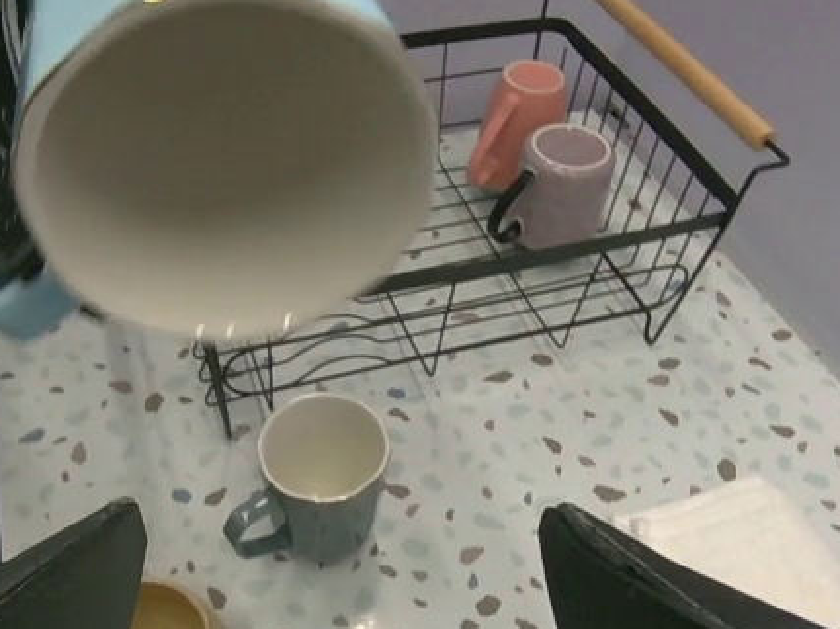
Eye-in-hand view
Compute the real length of the grey-teal mug at (323, 448). [inches]
=> 4.4 inches
Given the grey-teal mug at (323, 448) and the light blue cup at (219, 223), return the one farther from the camera.
=> The grey-teal mug
Determine the physical width of the grey-teal mug at (323, 448). [inches]
=> 3.1 inches
